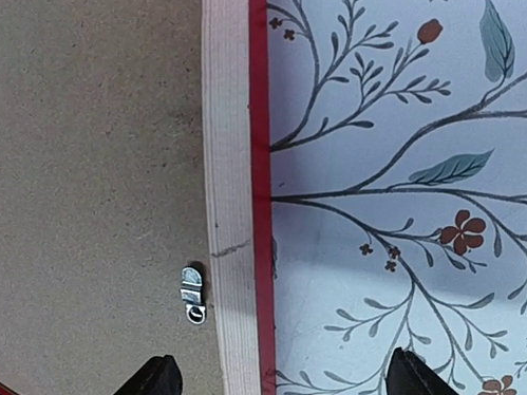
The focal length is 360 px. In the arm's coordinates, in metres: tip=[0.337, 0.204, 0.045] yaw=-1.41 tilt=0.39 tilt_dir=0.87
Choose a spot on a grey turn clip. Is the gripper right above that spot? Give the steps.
Grey turn clip: pixel (191, 277)
Where the gripper would land: (307, 314)
Gap right in the image ≈ -0.044 m
Gap up in the image ≈ 0.013 m
Image right, in the arm's axes = (cos(yaw), sin(yaw)) = (cos(-1.41), sin(-1.41)) = (0.160, -0.987)
Image up, in the arm's axes = (-sin(yaw), cos(yaw)) = (0.987, 0.160)
Move = gap right * image right + gap up * image up = -0.044 * (0.160, -0.987) + 0.013 * (0.987, 0.160) = (0.006, 0.046) m
Goal = tip + move = (0.337, 0.204) + (0.006, 0.046) = (0.343, 0.250) m
Distance to move = sqrt(0.006^2 + 0.046^2) = 0.046 m
Lined up (within 0.02 m)? 0.046 >= 0.02, so no
